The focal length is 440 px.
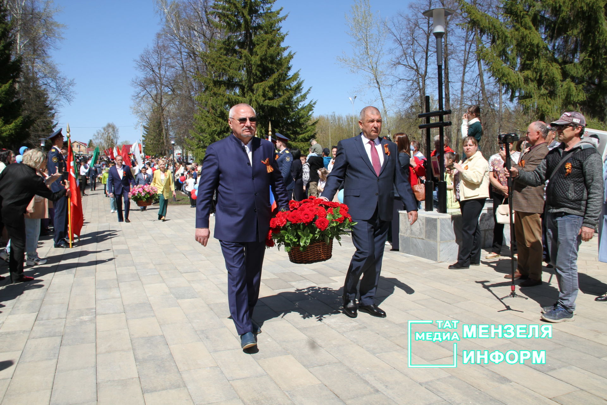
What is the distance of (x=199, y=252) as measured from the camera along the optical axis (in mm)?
8727

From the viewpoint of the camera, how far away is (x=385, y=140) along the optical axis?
4887 mm

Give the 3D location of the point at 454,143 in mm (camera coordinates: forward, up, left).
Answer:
(43469, 5884, -14984)

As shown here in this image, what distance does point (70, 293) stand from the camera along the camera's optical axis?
234 inches

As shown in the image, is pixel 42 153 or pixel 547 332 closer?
pixel 547 332

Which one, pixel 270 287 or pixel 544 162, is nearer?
pixel 544 162

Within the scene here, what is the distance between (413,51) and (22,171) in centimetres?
3134

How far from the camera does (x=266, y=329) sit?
444 cm

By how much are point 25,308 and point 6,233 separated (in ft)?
15.3

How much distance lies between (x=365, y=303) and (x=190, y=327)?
1.88 m

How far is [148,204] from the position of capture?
15.2 meters

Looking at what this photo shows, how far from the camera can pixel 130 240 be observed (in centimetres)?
1043

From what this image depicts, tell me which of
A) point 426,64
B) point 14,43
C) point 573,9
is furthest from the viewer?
point 426,64

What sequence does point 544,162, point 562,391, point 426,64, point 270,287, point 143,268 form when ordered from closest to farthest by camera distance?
point 562,391
point 544,162
point 270,287
point 143,268
point 426,64

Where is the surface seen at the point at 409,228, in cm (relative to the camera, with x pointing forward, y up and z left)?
(784, -46, -191)

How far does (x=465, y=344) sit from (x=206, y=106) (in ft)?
88.5

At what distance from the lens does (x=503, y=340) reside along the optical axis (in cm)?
402

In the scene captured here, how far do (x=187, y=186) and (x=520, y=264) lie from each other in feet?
57.0

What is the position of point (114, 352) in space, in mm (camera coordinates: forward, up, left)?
(3930, -1343, 1692)

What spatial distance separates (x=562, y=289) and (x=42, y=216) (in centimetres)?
774

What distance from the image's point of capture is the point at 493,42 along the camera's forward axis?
20.6 metres

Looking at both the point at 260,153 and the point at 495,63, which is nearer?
the point at 260,153

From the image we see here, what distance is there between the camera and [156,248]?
30.4 ft
